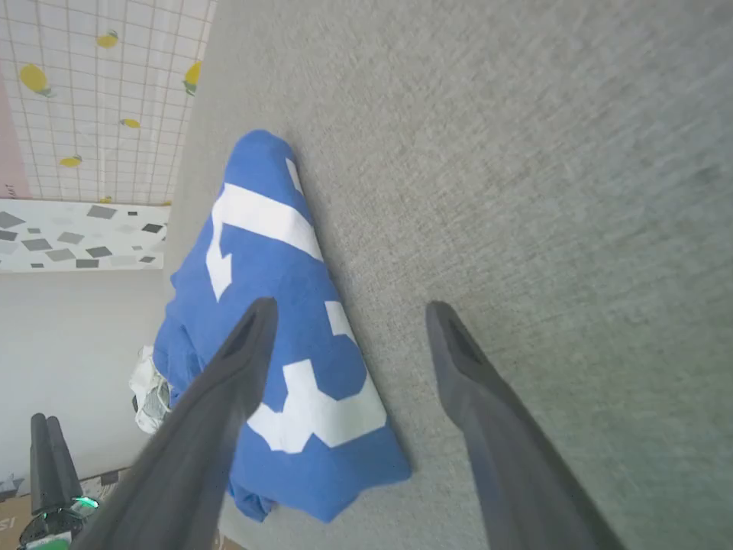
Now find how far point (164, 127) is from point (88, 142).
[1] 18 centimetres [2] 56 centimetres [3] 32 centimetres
1
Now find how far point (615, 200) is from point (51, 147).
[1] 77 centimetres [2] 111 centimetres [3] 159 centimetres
2
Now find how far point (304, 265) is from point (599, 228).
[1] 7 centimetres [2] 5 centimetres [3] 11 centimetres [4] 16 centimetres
3
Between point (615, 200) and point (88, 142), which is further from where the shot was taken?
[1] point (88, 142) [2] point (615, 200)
1
